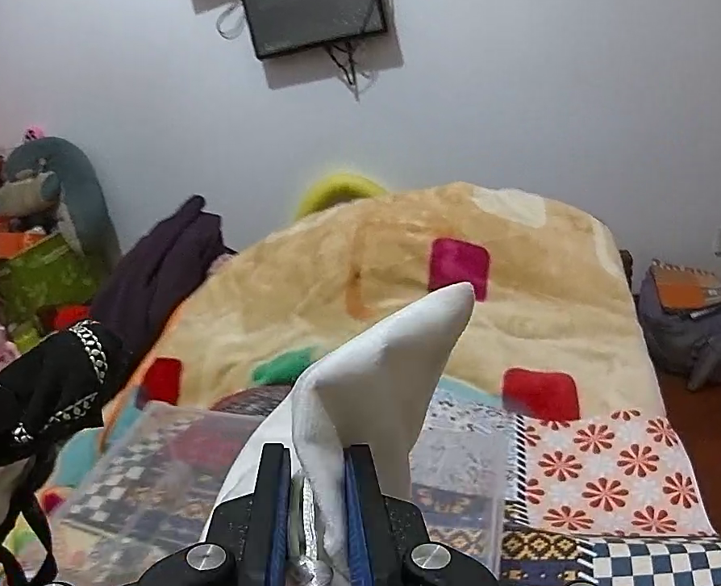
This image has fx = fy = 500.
Say the depth of the spot at (186, 383). Tell me briefly.
Around 0.69m.
Is the separation between the spot at (597, 326) and the camera under 1m?
Yep.
is the spot at (456, 574) further away than 0.1m from cam
Nope.
How far from the camera would you say the spot at (548, 60) is? Answer in a sentence.
That's 1.26m.
